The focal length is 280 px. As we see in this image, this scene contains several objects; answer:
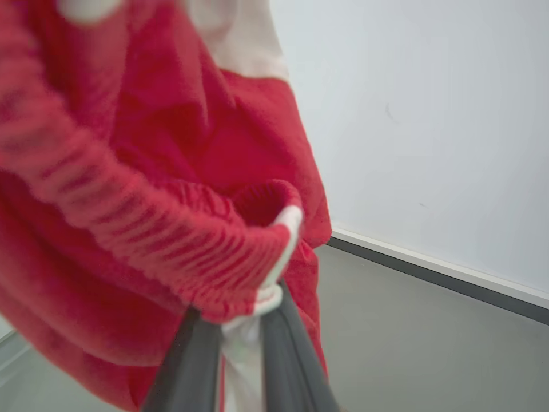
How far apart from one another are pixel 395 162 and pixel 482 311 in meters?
0.34

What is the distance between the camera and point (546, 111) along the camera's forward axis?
0.40 m

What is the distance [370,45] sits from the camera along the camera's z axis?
1.592 ft

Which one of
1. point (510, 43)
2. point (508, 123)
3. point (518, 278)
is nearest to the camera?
point (510, 43)

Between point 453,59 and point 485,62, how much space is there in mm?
40

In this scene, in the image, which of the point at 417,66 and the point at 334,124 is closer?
the point at 417,66

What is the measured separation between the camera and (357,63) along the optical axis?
516 millimetres

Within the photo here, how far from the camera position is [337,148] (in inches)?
25.40

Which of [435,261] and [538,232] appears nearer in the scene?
[538,232]

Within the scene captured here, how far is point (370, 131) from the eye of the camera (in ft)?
1.89

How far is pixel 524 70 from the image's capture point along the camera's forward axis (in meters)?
0.39

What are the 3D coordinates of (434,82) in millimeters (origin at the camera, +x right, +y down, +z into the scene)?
(247, -192, 463)

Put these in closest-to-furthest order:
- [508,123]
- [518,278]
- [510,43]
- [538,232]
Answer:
[510,43]
[508,123]
[538,232]
[518,278]

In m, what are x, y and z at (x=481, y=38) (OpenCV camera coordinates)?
(0.276, -0.224, 0.398)

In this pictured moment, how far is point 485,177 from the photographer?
1.641 feet

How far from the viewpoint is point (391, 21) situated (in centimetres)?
44.8

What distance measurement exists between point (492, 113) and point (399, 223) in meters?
0.29

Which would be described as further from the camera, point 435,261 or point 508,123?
point 435,261

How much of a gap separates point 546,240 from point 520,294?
129mm

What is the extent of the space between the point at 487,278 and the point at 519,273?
5.4cm

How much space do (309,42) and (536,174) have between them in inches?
17.08

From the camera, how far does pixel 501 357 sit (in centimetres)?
47.7

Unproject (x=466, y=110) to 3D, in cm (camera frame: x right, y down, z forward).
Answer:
(29.5, -14.7, 45.8)
